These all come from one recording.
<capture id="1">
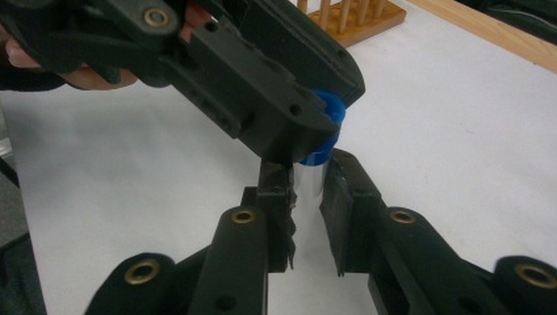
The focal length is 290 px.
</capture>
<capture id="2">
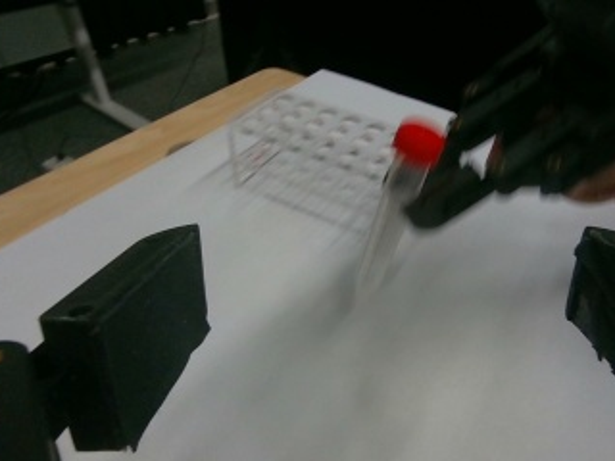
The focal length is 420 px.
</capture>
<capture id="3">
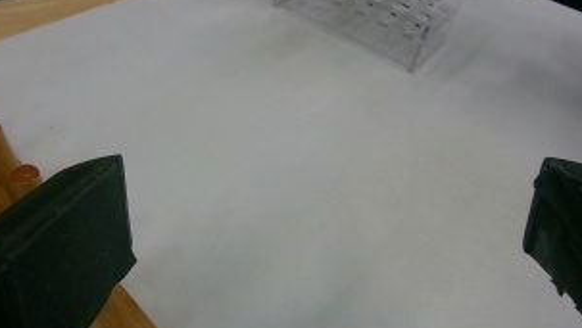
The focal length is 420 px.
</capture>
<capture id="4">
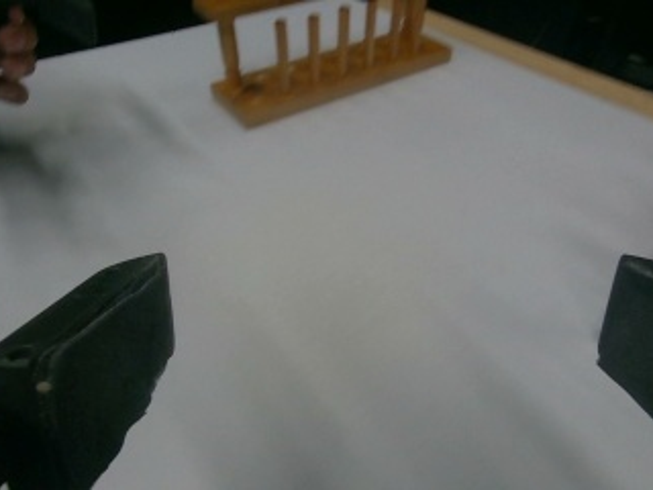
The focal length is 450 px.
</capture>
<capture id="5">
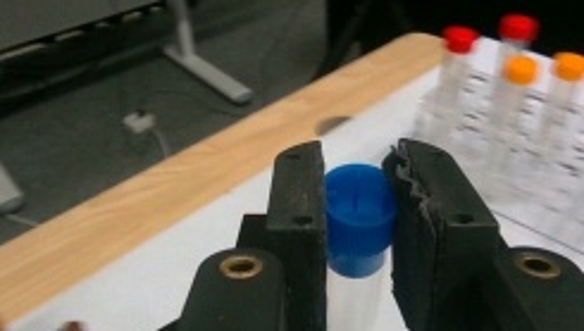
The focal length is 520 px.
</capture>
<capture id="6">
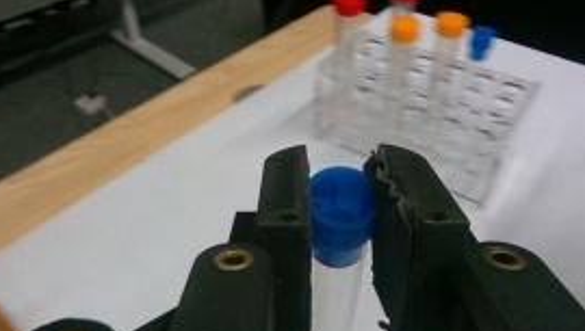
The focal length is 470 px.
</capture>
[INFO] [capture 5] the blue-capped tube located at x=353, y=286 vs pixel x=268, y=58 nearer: blue-capped tube located at x=353, y=286
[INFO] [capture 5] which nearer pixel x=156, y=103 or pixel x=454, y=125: pixel x=454, y=125
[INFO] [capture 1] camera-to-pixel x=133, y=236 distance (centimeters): 21
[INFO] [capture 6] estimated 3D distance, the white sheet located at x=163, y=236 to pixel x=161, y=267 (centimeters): 3
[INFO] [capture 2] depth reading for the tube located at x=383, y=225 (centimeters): 21
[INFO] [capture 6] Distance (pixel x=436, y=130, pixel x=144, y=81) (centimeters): 146
